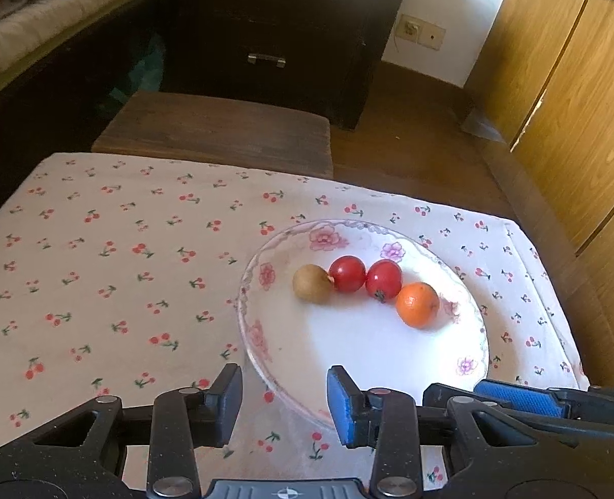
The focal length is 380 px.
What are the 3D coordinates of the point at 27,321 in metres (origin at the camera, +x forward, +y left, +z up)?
(0.214, 0.198, -0.047)

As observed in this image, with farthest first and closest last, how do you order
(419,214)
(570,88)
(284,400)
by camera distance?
(570,88) → (419,214) → (284,400)

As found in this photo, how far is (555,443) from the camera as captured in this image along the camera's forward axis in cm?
6.2

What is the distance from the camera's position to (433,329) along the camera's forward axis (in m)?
0.288

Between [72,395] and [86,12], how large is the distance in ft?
1.784

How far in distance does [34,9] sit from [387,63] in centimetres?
117.1

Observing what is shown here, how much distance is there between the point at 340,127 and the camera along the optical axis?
1028 mm

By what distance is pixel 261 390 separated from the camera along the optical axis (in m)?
0.232

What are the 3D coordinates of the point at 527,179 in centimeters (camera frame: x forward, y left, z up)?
(93.1, -62.0, 21.0)

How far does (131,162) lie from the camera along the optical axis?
1.201 feet

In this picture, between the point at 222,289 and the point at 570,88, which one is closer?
the point at 222,289

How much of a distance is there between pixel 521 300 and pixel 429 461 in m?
0.213

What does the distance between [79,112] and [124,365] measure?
47.2 centimetres

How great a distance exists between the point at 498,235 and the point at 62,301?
0.447 m

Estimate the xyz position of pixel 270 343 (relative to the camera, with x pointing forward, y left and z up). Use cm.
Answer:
(24.2, 2.4, -6.1)

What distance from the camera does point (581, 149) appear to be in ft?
2.361

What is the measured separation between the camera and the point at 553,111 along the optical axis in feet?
2.689

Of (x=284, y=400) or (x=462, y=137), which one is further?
(x=462, y=137)

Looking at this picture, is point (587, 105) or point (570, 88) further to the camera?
point (570, 88)

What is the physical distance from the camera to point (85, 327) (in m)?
0.227

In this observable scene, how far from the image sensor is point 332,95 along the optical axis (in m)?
0.955

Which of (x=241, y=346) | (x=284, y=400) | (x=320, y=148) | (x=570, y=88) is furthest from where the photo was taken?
(x=570, y=88)

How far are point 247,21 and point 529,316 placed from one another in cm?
84.3
